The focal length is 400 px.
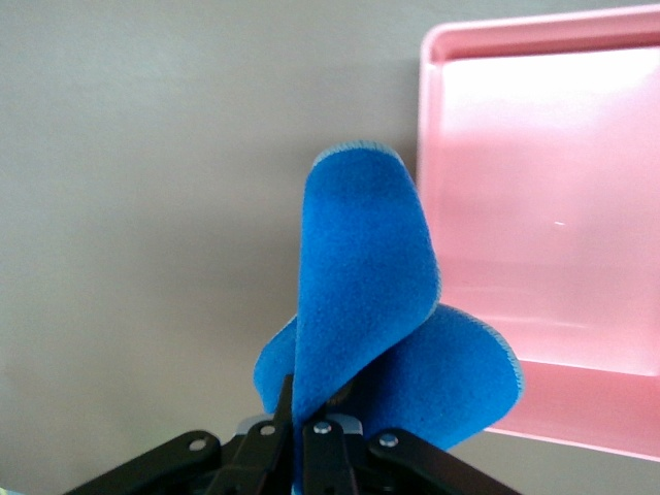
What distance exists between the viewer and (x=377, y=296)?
0.15 m

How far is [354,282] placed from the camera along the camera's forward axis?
0.15 m

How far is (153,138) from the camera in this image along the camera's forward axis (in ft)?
1.48

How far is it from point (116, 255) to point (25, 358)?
33.3 cm

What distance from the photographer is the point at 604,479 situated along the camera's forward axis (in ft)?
1.47

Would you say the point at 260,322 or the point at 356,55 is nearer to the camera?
the point at 356,55

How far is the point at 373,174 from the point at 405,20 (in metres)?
0.24

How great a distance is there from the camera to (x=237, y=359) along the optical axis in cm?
54.1

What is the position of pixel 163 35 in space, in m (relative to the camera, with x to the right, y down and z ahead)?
(-0.173, -0.219, 0.406)

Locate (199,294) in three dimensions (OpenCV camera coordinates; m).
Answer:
(-0.172, 0.059, 0.517)

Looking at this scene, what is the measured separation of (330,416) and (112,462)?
0.79 meters

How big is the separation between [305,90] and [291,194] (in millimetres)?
107

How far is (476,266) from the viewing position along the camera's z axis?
15.64 inches

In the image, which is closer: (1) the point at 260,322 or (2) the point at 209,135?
(2) the point at 209,135

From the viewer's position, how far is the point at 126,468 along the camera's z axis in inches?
3.89

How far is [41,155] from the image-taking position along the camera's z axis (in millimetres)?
508

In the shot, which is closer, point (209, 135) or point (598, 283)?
point (598, 283)

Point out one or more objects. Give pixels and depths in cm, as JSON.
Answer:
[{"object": "tray", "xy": [535, 205], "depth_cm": 36.1}, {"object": "cloth", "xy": [376, 320], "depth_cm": 14.4}]
